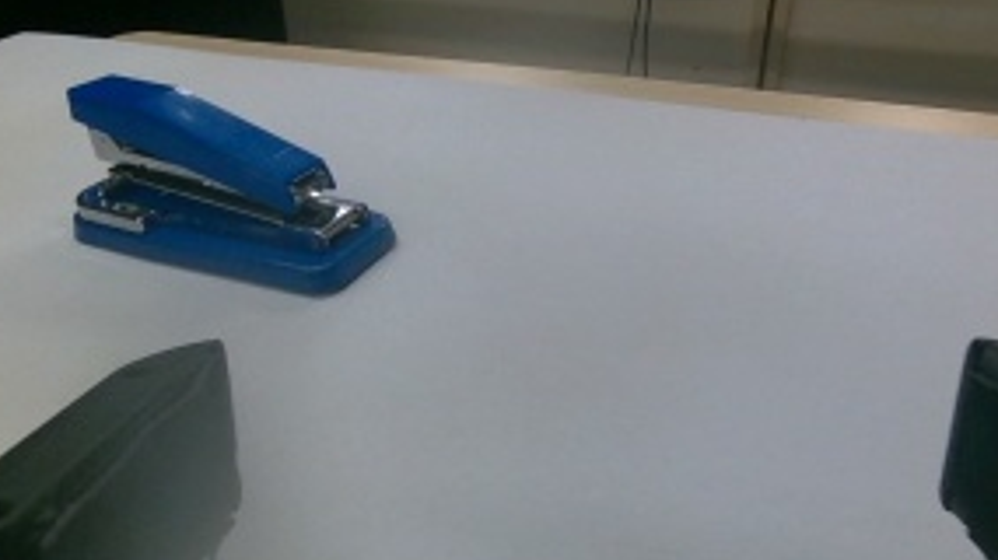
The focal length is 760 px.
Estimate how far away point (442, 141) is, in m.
0.38
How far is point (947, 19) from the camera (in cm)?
131.1
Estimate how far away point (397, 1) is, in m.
1.59
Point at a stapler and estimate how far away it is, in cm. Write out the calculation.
Position in the image: (215, 204)
Opposite edges: (207, 272), (241, 121)
Size in pixels = √((241 - 207)² + (272 - 121)²) = 155 px
True size ≈ 5.7 cm
Distance = focal length · true size / size in pixels = 760 · 5.7 / 155 = 27.9 cm
